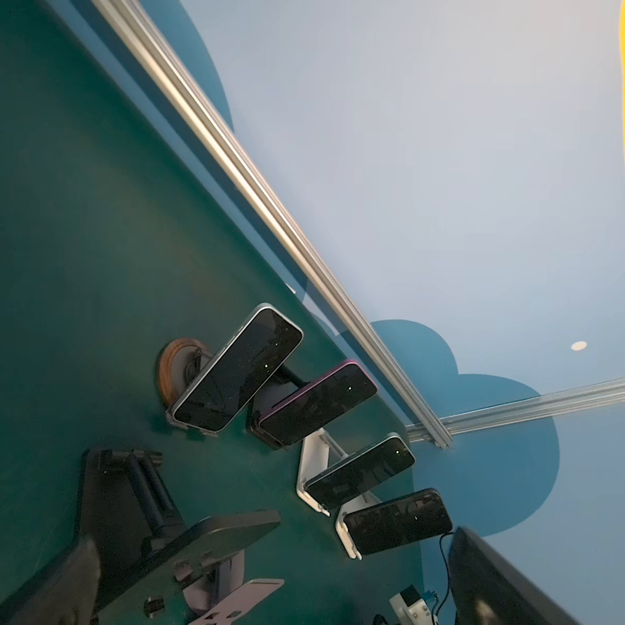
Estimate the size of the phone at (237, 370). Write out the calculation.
Actual size ≈ 14.4 cm
Edge pixels: (190, 426), (285, 316)
Size in the image = √((285 − 190)² + (426 − 316)²) = 145 px
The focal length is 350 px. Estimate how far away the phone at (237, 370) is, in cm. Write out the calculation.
Depth = focal length × actual size / size in the image = 350 × 14.4 / 145 = 34.8 cm
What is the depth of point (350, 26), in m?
0.377
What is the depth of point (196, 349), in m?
0.391
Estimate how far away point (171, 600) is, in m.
0.299
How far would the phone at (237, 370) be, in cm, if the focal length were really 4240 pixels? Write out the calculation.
Depth = focal length × actual size / size in the image = 4240 × 14.4 / 145 = 421.1 cm
